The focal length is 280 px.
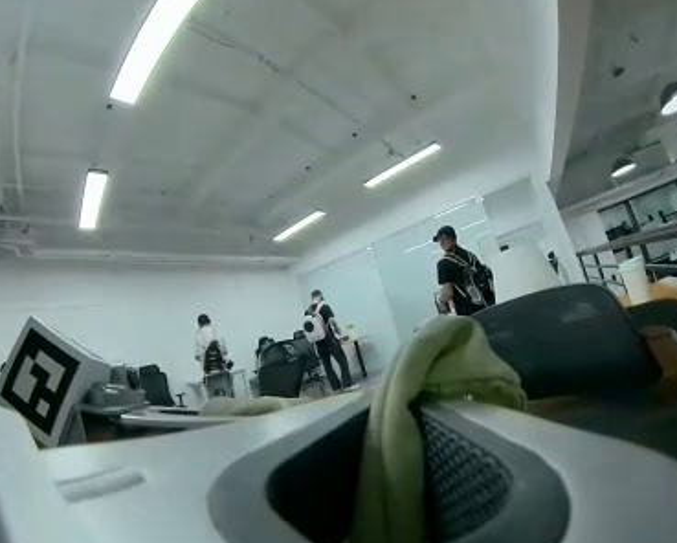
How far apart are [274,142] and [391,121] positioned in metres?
1.765

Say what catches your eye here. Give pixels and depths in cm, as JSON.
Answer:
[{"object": "bag", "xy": [393, 505], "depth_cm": 8.1}]

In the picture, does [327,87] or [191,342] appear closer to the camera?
[327,87]

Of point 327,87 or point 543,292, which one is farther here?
point 327,87

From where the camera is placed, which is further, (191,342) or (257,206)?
(257,206)

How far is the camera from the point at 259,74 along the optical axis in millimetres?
2598

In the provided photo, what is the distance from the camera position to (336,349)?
14.203 ft

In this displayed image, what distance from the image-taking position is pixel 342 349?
4.362m

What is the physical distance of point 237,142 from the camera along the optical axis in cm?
359.7

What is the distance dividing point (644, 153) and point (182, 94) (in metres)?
7.715

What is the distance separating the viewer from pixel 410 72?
9.437 ft

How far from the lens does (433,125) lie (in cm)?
392.8

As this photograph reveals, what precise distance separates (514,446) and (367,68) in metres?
3.637

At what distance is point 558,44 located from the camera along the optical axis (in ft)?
3.161

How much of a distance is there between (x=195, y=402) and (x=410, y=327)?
12.547 ft

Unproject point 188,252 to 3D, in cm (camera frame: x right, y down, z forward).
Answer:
(-252.4, -30.1, 452.2)

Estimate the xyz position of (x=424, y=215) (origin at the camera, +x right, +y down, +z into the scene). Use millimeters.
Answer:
(1465, -969, 4531)

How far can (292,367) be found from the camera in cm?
202.7
